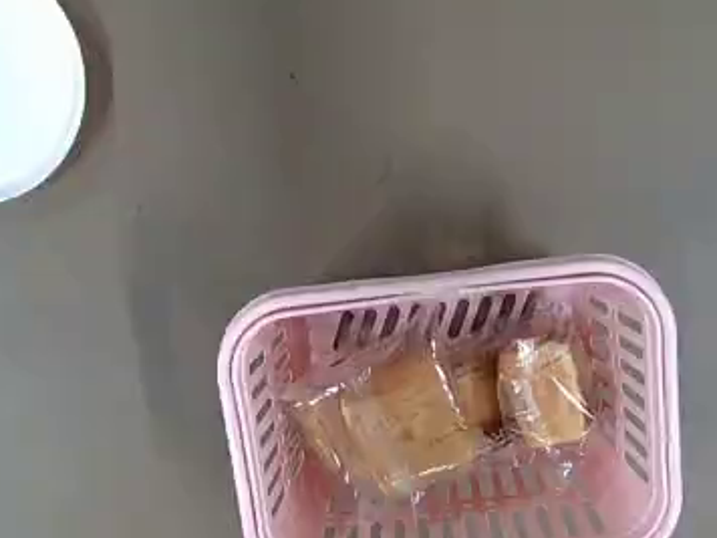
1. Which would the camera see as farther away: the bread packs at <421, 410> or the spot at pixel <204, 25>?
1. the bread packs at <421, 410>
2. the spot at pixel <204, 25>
2
